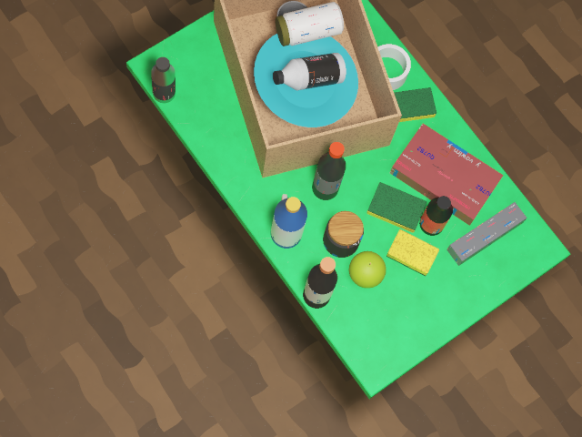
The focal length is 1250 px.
Along the camera's viewing axis, the bottle at pixel (320, 283) is 254cm out.
Depth-wise, of pixel (195, 323) and the jar at pixel (309, 24), the nearer is the jar at pixel (309, 24).
In this photo, of pixel (282, 21) and pixel (209, 3), the more distant one is pixel (209, 3).
Pixel (417, 208) appears at a camera distance of 275cm.
